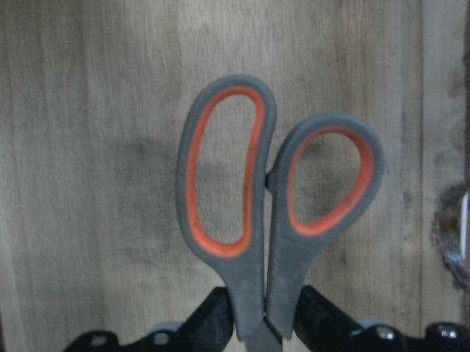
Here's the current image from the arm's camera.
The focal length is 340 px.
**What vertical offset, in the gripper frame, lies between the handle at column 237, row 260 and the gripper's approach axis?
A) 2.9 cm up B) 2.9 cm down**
A

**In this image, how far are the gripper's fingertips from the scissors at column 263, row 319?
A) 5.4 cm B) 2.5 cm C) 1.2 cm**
B

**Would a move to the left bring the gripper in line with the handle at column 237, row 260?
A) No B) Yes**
B

